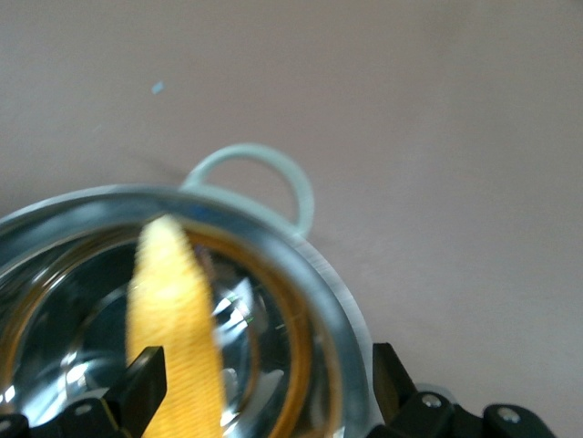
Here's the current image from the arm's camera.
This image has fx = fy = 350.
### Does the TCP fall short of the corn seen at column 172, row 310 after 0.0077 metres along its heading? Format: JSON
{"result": true}

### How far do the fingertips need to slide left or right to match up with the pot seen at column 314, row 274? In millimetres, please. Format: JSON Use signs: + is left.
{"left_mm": -22}

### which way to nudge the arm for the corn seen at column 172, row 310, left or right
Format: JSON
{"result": "left"}

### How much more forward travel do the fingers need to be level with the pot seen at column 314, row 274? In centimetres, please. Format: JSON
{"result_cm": 3.0}

